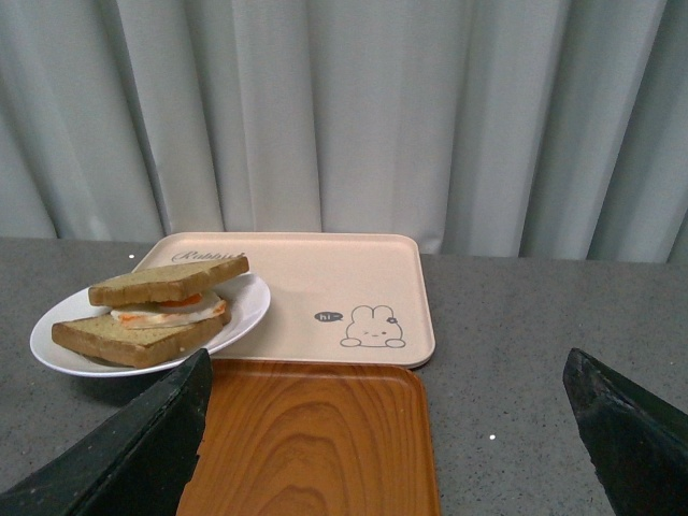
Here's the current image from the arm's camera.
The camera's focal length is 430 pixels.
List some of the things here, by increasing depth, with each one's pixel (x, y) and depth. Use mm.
1. brown wooden tray: [281, 438]; 353 mm
2. sandwich: [155, 316]; 398 mm
3. white plate: [249, 296]; 489 mm
4. pink rectangular tray: [337, 298]; 523 mm
5. white curtain: [541, 128]; 529 mm

